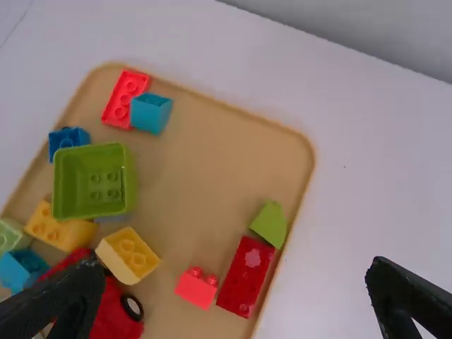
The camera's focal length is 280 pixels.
**Question:** Please report the left/right offset of the red brick from the gripper. Report lengths in cm.
**Answer:** 1.2 cm to the right

**Question:** if the hand moves 22 cm straight ahead, does it still fall short of the red brick
Write 1 for yes and 0 for no.
**Answer:** 0

